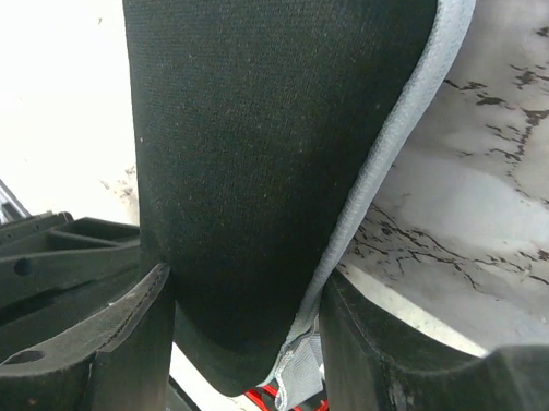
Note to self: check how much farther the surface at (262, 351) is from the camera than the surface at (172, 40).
0.026 metres
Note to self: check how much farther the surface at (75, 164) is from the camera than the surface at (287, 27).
0.235 metres
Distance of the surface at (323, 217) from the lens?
0.103 metres
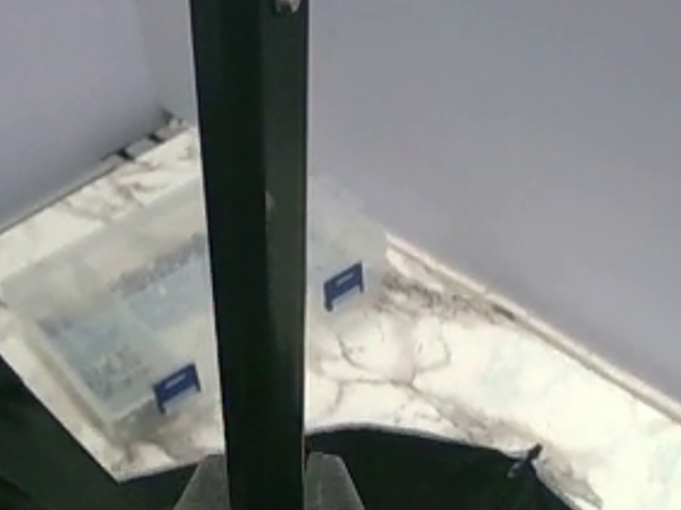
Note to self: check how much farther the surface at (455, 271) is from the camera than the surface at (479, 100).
0.086 metres
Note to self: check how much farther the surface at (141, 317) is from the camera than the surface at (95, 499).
0.400 metres
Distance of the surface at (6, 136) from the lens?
0.721 metres
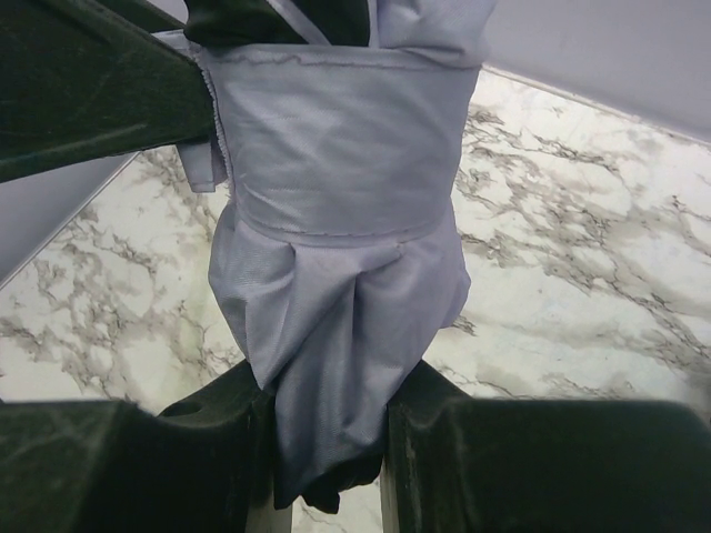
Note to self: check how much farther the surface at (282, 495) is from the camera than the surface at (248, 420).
0.022 metres
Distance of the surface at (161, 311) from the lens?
0.524 metres
